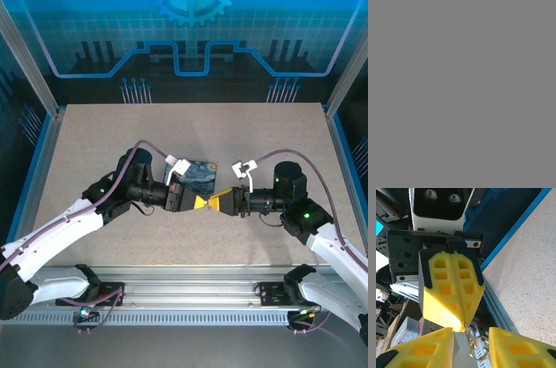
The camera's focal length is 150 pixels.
I'm trying to figure out if the point at <478, 316> or the point at <460, 194> is closer to the camera. Which? Answer in a sentence. Comparing the point at <478, 316> with the point at <460, 194>, the nearer to the camera is the point at <460, 194>.
How far does the camera sit from the point at <539, 202>? [centimetres] No need to be exact. Answer in a sentence. The distance between the lens and the point at <539, 202> is 65 centimeters.
Check which of the point at <535, 260> and the point at <505, 341> is farther from the camera. Answer in a sentence. As for the point at <535, 260> and the point at <505, 341>, the farther away is the point at <535, 260>.
Is the point at <528, 263> or is the point at <401, 327> the farther one from the camera? Answer in a sentence. Of the pair the point at <528, 263> and the point at <401, 327>, the one farther out is the point at <401, 327>.
what's the real distance the point at <535, 260> to the point at <539, 202>
[centimetres] No need to be exact. Answer in a sentence. The actual distance between the point at <535, 260> and the point at <539, 202> is close to 34 centimeters.
